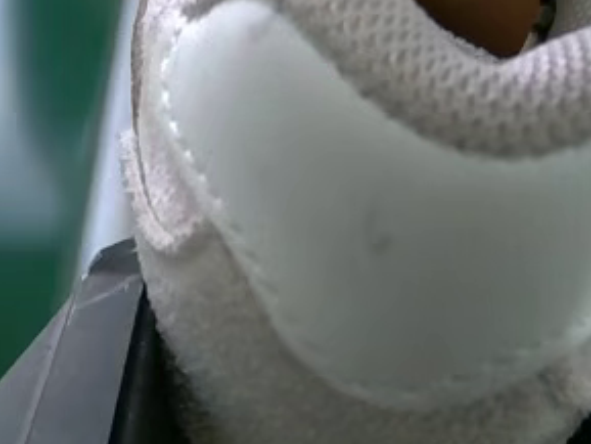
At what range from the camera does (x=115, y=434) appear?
6.1cm

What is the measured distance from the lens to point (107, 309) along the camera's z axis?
0.073 metres

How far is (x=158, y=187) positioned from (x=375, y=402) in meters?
0.024

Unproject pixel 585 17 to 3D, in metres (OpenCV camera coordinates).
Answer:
(0.024, -0.017, 0.067)

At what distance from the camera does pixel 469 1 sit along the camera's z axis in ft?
0.233

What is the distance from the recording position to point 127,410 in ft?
0.207

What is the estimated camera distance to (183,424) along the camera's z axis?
0.243 feet

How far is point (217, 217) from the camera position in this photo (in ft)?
0.200

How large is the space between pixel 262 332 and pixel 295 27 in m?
0.024

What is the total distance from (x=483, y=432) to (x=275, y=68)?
0.109ft

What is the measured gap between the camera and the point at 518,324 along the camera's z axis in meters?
0.059

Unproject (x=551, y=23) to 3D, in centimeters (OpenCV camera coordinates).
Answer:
(2.3, -1.8, 7.1)

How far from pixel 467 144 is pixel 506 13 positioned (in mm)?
22

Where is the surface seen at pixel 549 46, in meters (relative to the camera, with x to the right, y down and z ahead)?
(0.018, -0.013, 0.058)

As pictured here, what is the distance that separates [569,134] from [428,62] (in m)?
0.011

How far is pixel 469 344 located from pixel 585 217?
0.012 metres

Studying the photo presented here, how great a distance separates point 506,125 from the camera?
5.5 cm

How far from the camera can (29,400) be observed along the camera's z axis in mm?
65
